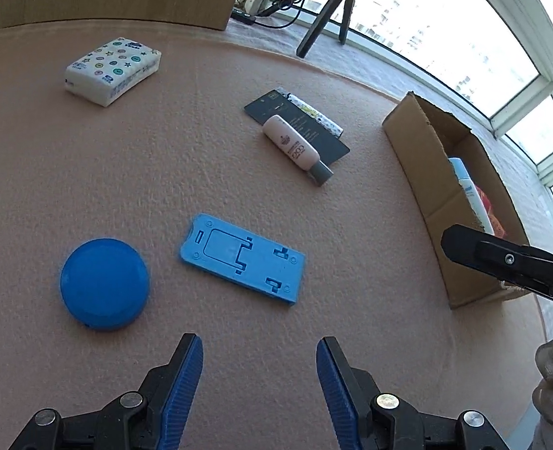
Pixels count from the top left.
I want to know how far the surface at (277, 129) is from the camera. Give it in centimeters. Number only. 24.8
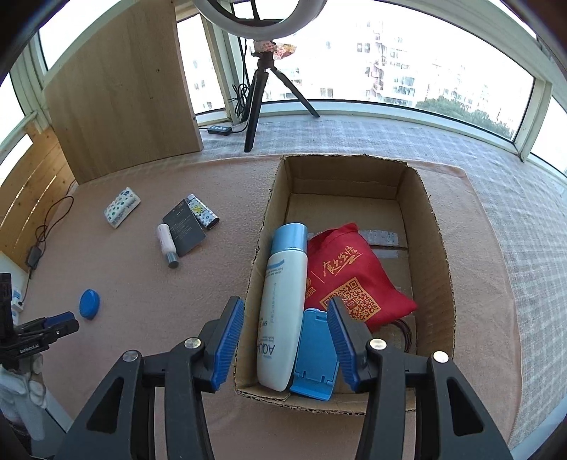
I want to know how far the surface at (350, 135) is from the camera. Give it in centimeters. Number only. 38.3
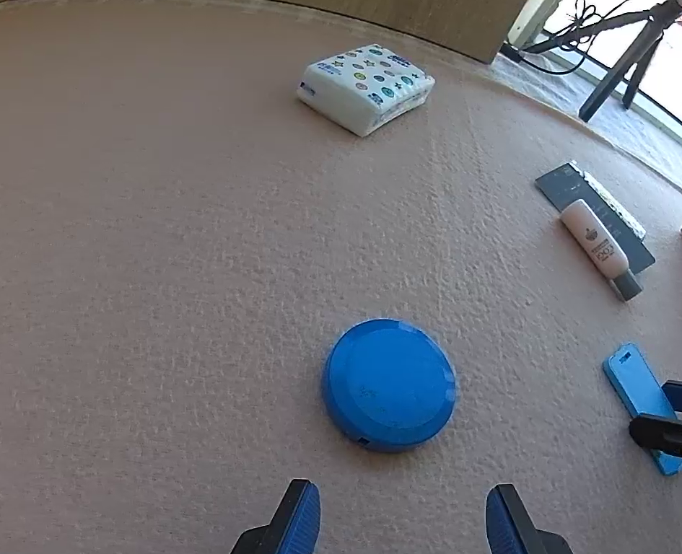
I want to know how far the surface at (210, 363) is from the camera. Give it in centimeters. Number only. 15.4
